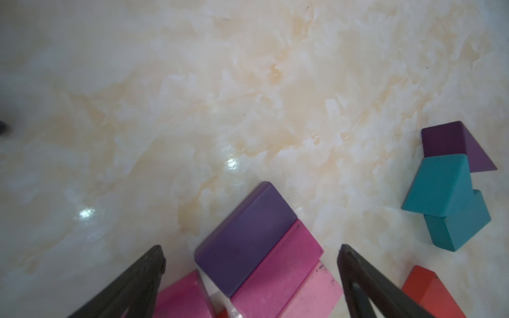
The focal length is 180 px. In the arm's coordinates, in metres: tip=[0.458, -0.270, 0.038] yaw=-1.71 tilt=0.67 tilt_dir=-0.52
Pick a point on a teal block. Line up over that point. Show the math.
Teal block: pixel (441, 191)
Where the gripper would land: (247, 249)
Error right in the image ≈ 0.158 m
Error up in the image ≈ 0.028 m
Image right, in the arm's axes = (cos(yaw), sin(yaw)) = (cos(-1.71), sin(-1.71)) = (-0.139, -0.990)
Image up, in the arm's axes = (-sin(yaw), cos(yaw)) = (0.990, -0.139)
Move = error right · image right + error up · image up = 0.158 · (-0.139, -0.990) + 0.028 · (0.990, -0.139) = (0.006, -0.160) m
New position = tip + move = (0.458, -0.270) + (0.006, -0.160) = (0.464, -0.430) m
Length of the move = √(0.006² + (-0.160)²) = 0.160 m
Lined up already (within 0.02 m)? 0.160 ≥ 0.02, so no
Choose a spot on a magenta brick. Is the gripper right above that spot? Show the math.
Magenta brick: pixel (269, 287)
Where the gripper would land: (247, 249)
Error right in the image ≈ 0.014 m
Error up in the image ≈ -0.021 m
Image right, in the arm's axes = (cos(yaw), sin(yaw)) = (cos(-1.71), sin(-1.71)) = (-0.139, -0.990)
Image up, in the arm's axes = (-sin(yaw), cos(yaw)) = (0.990, -0.139)
Move = error right · image right + error up · image up = 0.014 · (-0.139, -0.990) + (-0.021) · (0.990, -0.139) = (-0.023, -0.011) m
New position = tip + move = (0.458, -0.270) + (-0.023, -0.011) = (0.435, -0.281) m
Length of the move = √((-0.023)² + (-0.011)²) = 0.025 m
Lined up (within 0.02 m)? 0.025 ≥ 0.02, so no
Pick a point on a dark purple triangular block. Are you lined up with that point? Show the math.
Dark purple triangular block: pixel (448, 138)
Where the gripper would land: (247, 249)
Error right in the image ≈ 0.181 m
Error up in the image ≈ 0.071 m
Image right, in the arm's axes = (cos(yaw), sin(yaw)) = (cos(-1.71), sin(-1.71)) = (-0.139, -0.990)
Image up, in the arm's axes = (-sin(yaw), cos(yaw)) = (0.990, -0.139)
Move = error right · image right + error up · image up = 0.181 · (-0.139, -0.990) + 0.071 · (0.990, -0.139) = (0.045, -0.189) m
New position = tip + move = (0.458, -0.270) + (0.045, -0.189) = (0.503, -0.459) m
Length of the move = √(0.045² + (-0.189)²) = 0.194 m
Lined up (within 0.02 m)? 0.194 ≥ 0.02, so no
